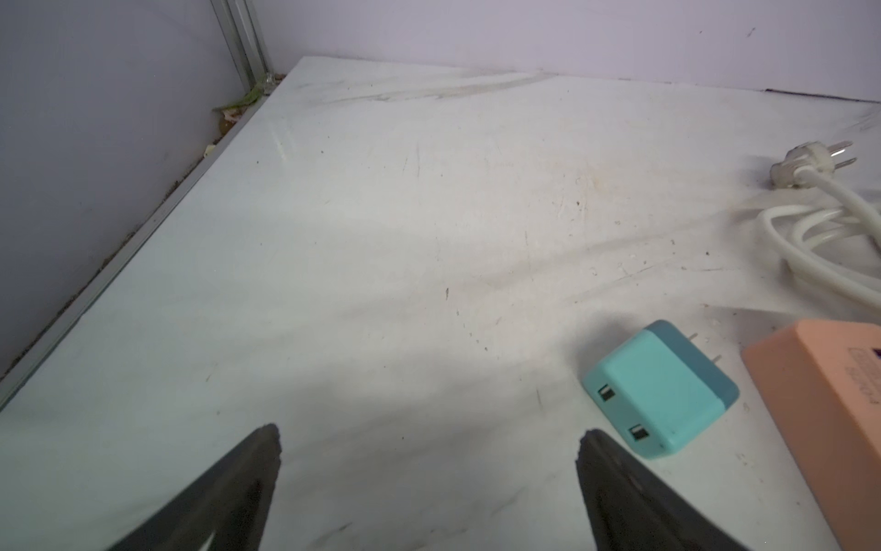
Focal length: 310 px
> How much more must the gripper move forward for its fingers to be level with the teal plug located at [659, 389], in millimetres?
34 mm.
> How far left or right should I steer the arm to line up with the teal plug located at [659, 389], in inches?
4 in to the right.
